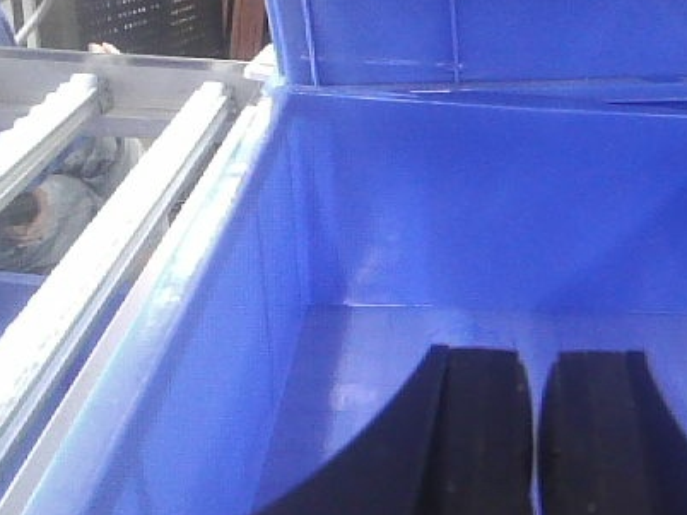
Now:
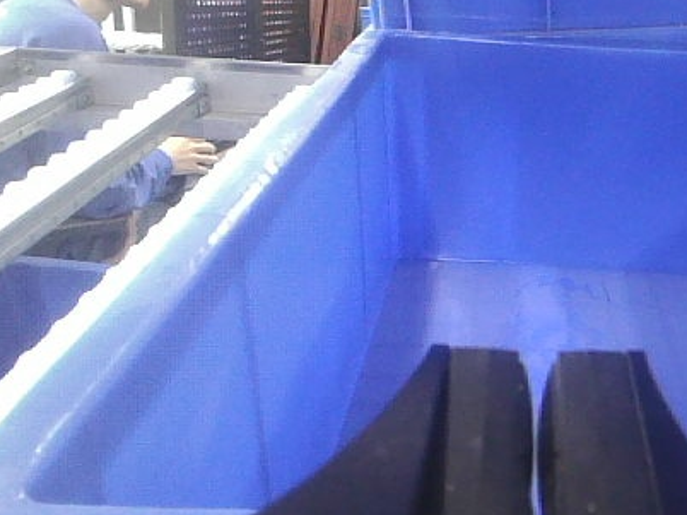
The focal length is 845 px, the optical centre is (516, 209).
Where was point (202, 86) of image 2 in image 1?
[104, 82]
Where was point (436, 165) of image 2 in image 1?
[346, 215]
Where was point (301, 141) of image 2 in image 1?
[198, 275]
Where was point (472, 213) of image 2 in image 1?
[383, 259]
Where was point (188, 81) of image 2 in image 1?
[89, 78]
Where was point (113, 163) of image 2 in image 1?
[11, 180]
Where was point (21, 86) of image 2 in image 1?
out of view
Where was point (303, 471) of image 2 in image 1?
out of view
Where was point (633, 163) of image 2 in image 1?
[540, 212]
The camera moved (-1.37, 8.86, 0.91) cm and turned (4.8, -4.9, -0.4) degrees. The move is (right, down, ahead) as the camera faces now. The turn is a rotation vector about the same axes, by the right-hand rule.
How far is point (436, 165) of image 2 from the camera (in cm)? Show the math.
Same point in image 1: (346, 215)
Lens distortion: small
Without the rotation = (346, 215) rotated by (-4.8, 4.9, 0.4) degrees = (419, 285)
Parallax in y = 285 - 165 = 120 px
Pixels from centre = 285 - 209 = 76 px
Depth = (focal length * move down - pixels from centre * move ahead) / parallax = (845 * 8.86 - 76 * 0.91) / 120 = (7486.7 - 69.16) / 120 = 7417.54 / 120 = 61.8 cm
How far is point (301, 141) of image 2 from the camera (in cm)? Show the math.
Same point in image 1: (198, 275)
Lens distortion: small
Without the rotation = (198, 275) rotated by (-4.8, 4.9, 0.4) degrees = (275, 342)
Parallax in y = 342 - 141 = 201 px
Pixels from centre = 342 - 209 = 133 px
Depth = (focal length * move down - pixels from centre * move ahead) / parallax = (845 * 8.86 - 133 * 0.91) / 201 = (7486.7 - 121.03) / 201 = 7365.67 / 201 = 36.6 cm
